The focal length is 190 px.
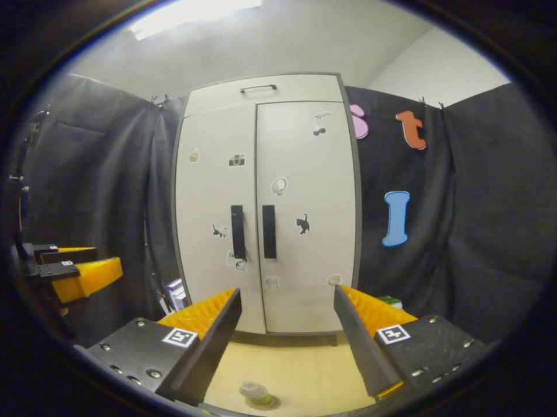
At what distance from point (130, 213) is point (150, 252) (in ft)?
0.95

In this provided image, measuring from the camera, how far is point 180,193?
486 mm

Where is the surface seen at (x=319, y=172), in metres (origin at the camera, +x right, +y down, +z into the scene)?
(0.105, -0.105, 0.464)

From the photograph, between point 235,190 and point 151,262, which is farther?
point 151,262

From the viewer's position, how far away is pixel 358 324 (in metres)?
0.08

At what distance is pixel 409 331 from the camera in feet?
0.19

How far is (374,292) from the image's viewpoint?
2.832 feet

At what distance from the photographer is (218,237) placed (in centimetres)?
48.1

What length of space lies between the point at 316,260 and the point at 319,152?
32.7cm

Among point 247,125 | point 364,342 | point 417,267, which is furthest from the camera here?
point 417,267

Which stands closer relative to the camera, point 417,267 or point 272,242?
point 272,242

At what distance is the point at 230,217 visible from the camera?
1.559ft

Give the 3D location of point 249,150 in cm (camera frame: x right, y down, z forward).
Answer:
(-7.6, -17.2, 46.5)

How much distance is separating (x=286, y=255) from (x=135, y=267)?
0.83 meters

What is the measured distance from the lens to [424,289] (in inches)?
32.01

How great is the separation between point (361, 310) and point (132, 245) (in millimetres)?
1008

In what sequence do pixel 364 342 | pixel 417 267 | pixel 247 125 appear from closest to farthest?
1. pixel 364 342
2. pixel 247 125
3. pixel 417 267

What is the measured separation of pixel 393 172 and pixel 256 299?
2.877ft

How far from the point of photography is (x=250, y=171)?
0.47 m

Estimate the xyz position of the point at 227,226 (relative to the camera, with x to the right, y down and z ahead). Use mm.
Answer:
(-136, 53, 477)

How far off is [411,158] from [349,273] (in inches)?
30.87

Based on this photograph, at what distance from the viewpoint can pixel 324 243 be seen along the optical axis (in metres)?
0.47
